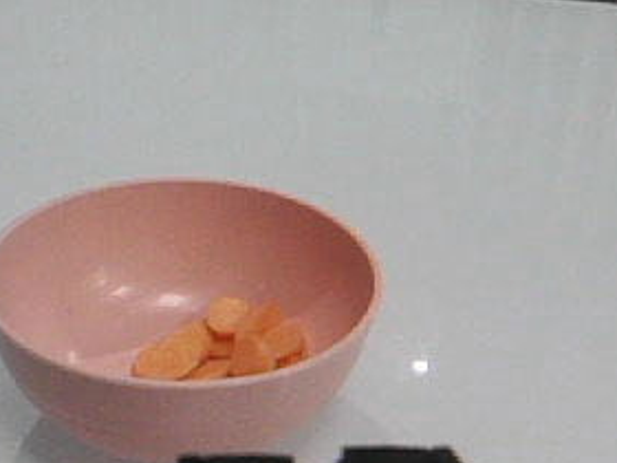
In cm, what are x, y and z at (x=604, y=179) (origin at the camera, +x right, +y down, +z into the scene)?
(15.8, -2.8, 58.4)

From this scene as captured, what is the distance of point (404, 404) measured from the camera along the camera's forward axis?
1.320ft

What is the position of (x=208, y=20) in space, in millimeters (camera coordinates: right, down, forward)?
(-71, -149, 769)

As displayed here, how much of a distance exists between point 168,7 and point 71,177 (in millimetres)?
279

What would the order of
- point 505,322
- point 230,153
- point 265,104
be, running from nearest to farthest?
point 505,322
point 230,153
point 265,104

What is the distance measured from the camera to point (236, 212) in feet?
1.399

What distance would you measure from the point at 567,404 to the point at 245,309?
12.7cm

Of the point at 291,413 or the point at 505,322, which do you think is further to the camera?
the point at 505,322

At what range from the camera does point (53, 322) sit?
0.387 m

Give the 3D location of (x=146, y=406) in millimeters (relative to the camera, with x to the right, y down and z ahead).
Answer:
(-47, 51, 316)

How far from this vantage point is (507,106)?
26.24 inches

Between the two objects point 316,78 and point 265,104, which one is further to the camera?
point 316,78

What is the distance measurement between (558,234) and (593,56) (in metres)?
0.275

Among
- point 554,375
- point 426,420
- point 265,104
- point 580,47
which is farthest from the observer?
point 580,47

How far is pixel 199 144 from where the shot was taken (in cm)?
58.8

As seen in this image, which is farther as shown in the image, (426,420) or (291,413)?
(426,420)

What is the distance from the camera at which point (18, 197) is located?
521 mm

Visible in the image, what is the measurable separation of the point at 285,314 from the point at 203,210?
5.2 cm

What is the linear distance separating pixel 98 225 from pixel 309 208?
80 millimetres

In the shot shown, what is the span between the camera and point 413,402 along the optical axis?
1.325 feet

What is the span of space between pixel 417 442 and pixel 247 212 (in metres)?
0.111

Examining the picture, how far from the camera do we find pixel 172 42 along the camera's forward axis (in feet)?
2.373

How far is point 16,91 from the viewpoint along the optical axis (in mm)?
634
